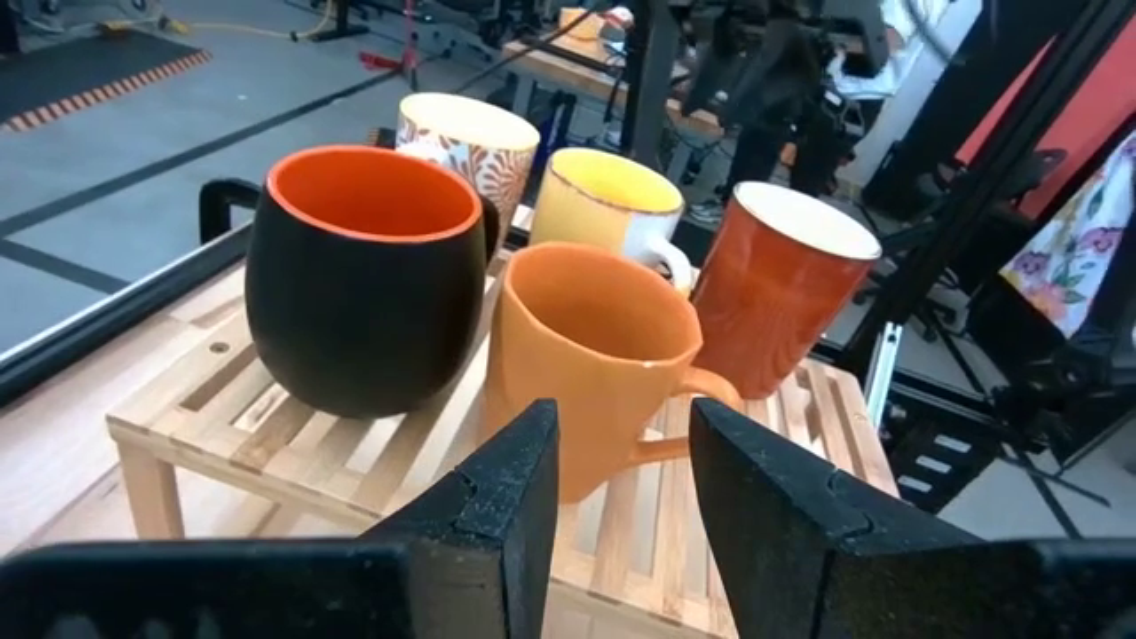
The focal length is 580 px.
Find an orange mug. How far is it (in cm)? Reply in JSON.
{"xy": [558, 313], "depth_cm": 27.1}
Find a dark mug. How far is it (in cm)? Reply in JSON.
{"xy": [345, 338], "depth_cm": 23.4}
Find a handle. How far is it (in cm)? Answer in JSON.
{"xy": [664, 251], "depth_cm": 34.0}
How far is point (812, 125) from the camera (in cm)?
229.7
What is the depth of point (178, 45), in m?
4.020
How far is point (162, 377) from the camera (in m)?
0.270
